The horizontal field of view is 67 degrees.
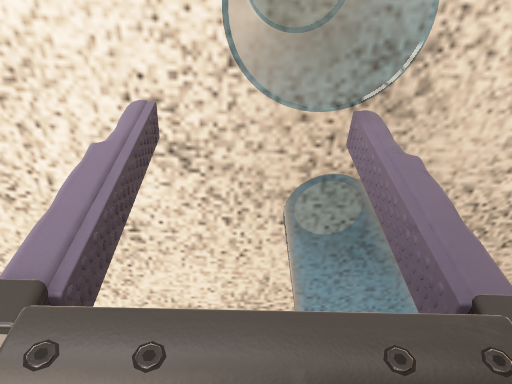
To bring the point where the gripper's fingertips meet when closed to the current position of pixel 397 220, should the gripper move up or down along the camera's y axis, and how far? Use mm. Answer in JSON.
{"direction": "down", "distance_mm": 37}

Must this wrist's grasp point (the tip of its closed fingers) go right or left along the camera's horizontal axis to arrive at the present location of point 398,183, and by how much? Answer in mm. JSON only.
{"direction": "right", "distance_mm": 44}

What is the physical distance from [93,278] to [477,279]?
8.9 centimetres

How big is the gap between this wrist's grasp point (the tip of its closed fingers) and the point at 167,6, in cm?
10.1

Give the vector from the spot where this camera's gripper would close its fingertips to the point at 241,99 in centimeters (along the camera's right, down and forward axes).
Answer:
(-0.9, -3.0, 8.2)

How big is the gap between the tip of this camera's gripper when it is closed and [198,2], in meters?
0.095

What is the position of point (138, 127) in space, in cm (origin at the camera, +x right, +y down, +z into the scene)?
(-4.2, -2.3, 13.8)

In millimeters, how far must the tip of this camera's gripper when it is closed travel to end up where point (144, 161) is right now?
51

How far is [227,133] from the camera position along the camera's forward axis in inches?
10.29

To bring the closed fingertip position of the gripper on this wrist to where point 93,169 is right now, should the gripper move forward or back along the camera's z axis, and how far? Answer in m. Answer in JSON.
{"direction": "back", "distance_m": 0.053}

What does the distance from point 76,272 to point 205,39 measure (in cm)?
17.7

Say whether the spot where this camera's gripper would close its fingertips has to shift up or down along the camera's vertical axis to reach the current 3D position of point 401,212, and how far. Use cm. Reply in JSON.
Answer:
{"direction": "down", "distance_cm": 3.5}

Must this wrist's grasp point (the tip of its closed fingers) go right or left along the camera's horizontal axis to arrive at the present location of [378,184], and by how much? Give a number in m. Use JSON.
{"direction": "right", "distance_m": 0.041}

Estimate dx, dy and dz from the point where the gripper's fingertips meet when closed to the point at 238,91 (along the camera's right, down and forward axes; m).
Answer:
(-0.011, -0.034, 0.079)

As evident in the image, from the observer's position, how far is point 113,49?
0.749 feet

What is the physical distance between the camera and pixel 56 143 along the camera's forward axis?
26.3cm

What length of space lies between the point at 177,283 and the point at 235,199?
106 mm

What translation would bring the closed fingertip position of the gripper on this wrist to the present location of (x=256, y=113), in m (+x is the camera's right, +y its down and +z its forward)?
(0.001, -0.022, 0.088)

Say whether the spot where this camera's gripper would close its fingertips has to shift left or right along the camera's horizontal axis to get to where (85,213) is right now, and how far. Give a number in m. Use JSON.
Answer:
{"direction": "left", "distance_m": 0.042}

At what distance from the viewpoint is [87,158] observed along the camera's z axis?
0.390 feet
